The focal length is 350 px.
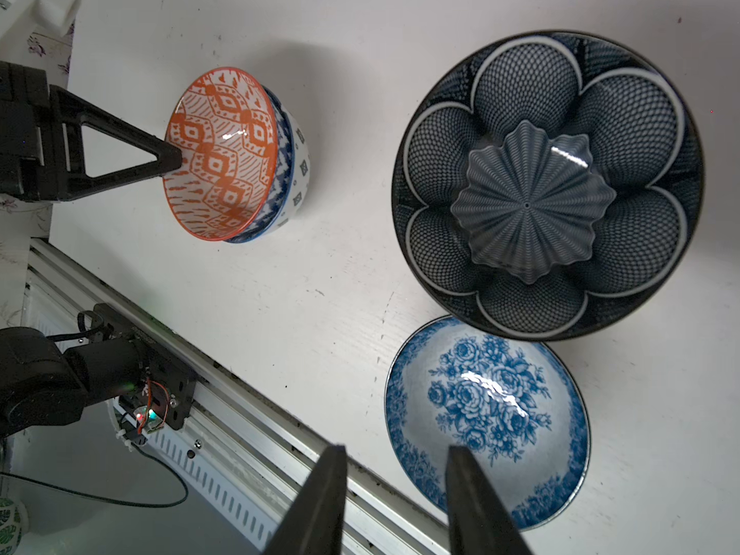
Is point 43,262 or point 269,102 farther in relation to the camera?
point 43,262

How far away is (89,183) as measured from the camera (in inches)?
9.53

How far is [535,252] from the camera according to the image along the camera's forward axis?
0.17m

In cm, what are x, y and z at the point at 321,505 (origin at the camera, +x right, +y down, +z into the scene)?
(-1.0, 4.5, 7.6)

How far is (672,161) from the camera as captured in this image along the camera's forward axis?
120mm

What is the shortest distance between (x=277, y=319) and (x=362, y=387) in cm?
10.2

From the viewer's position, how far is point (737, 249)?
18.0cm

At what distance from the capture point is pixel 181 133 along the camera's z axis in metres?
0.28

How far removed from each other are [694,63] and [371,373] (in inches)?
11.08

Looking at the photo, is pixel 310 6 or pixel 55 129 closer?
pixel 55 129

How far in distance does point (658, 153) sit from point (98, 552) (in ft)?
2.39

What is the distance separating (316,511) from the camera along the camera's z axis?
0.07 m

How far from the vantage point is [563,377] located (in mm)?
181

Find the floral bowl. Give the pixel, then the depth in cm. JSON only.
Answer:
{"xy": [485, 421], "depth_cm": 24.0}

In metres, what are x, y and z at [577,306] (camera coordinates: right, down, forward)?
(0.086, 0.011, 0.139)

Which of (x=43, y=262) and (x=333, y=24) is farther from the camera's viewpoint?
(x=43, y=262)

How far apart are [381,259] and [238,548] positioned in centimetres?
32.6

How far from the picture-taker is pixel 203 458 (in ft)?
1.28

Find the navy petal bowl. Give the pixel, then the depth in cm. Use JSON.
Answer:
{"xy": [547, 185], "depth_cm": 16.9}
